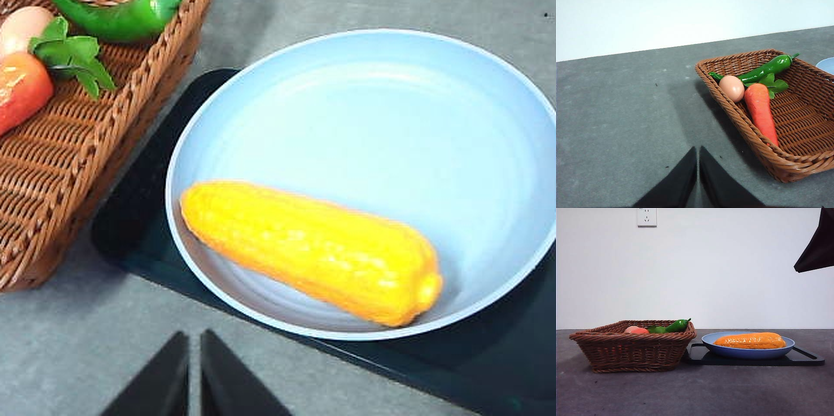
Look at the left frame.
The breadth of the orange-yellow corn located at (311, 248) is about 4.3 cm.
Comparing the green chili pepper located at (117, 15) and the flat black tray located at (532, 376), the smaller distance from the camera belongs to the flat black tray.
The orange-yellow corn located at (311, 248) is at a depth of 25.9 cm.
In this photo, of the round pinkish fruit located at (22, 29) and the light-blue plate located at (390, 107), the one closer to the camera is the light-blue plate.
